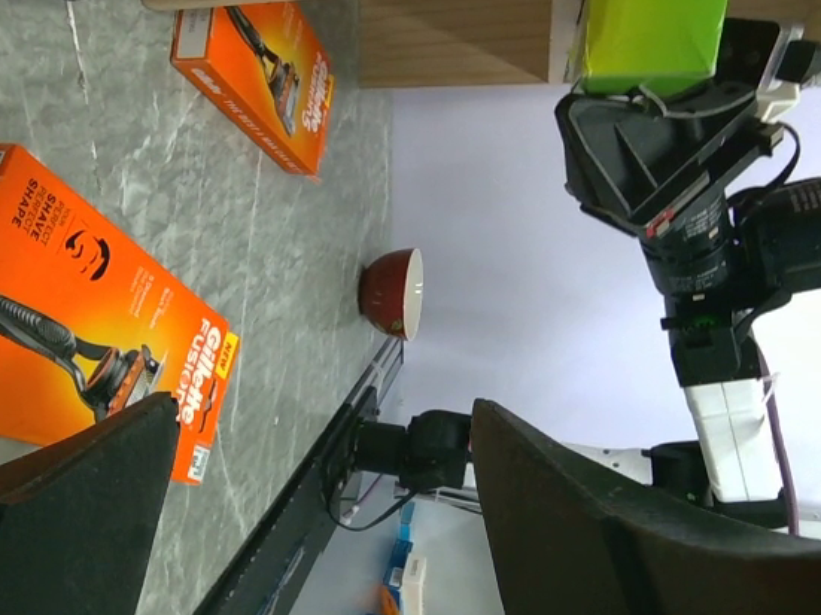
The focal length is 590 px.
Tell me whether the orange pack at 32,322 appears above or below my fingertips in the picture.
above
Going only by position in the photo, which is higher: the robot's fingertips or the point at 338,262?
the point at 338,262
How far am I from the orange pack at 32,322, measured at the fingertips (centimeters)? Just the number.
13.8
